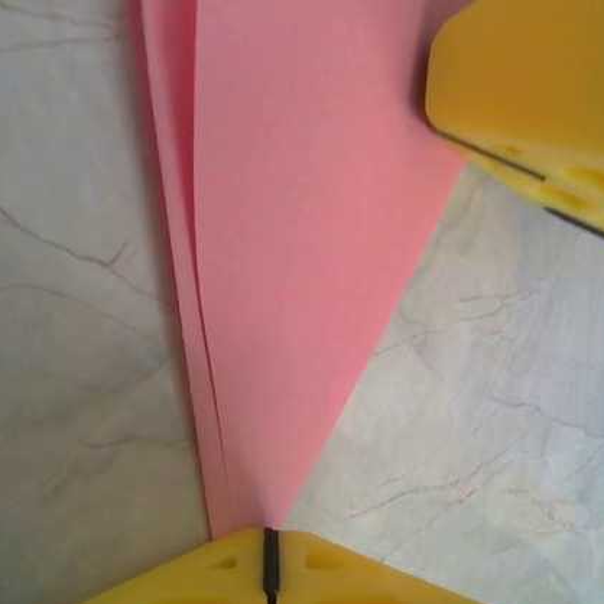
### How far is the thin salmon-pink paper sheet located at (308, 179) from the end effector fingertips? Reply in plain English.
About 0.061 m from the thin salmon-pink paper sheet located at (308, 179).

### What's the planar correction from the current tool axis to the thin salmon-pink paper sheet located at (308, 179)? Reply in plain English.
Aligning the claw with the thin salmon-pink paper sheet located at (308, 179) in gripper coordinates takes 0.005 m to the right and 0.058 m up.

